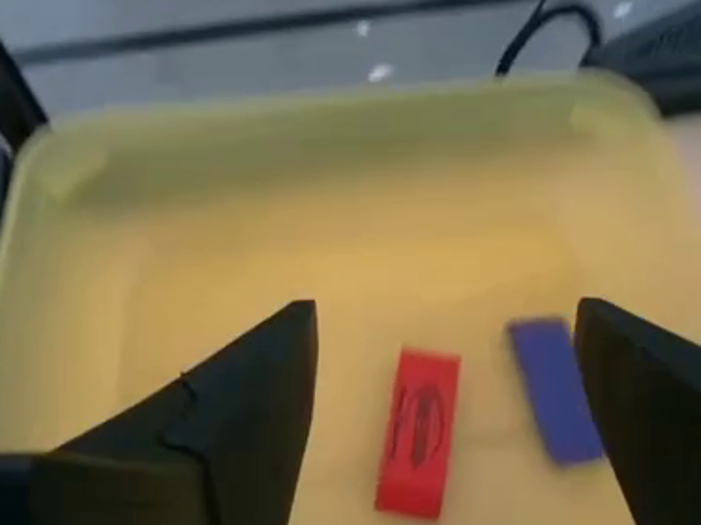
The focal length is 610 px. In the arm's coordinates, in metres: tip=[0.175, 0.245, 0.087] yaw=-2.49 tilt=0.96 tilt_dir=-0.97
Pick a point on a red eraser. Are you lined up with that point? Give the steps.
Red eraser: at (422, 432)
Going straight down, the gripper lands at: (407, 460)
Gap right in the image ≈ 0.005 m
Gap up in the image ≈ 0.009 m
Image right, in the arm's axes = (cos(yaw), sin(yaw)) = (cos(-2.49), sin(-2.49)) = (-0.795, -0.606)
Image up, in the arm's axes = (-sin(yaw), cos(yaw)) = (0.606, -0.795)
Move = gap right × image right + gap up × image up = 0.005 × (-0.795, -0.606) + 0.009 × (0.606, -0.795) = (0.001, -0.010) m
Goal = tip + move = (0.175, 0.245) + (0.001, -0.010) = (0.176, 0.235) m
Length of the move = √(0.001² + (-0.010)²) = 0.010 m
Lined up (within 0.02 m)? 0.010 < 0.02, so yes
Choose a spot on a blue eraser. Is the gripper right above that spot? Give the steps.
Blue eraser: at (550, 389)
Going straight down, the gripper lands at: (407, 460)
Gap right in the image ≈ 0.048 m
Gap up in the image ≈ 0.024 m
Image right, in the arm's axes = (cos(yaw), sin(yaw)) = (cos(-2.49), sin(-2.49)) = (-0.795, -0.606)
Image up, in the arm's axes = (-sin(yaw), cos(yaw)) = (0.606, -0.795)
Move = gap right × image right + gap up × image up = 0.048 × (-0.795, -0.606) + 0.024 × (0.606, -0.795) = (-0.024, -0.048) m
Goal = tip + move = (0.175, 0.245) + (-0.024, -0.048) = (0.151, 0.197) m
Length of the move = √((-0.024)² + (-0.048)²) = 0.054 m
Lined up (within 0.02 m)? 0.054 ≥ 0.02, so no
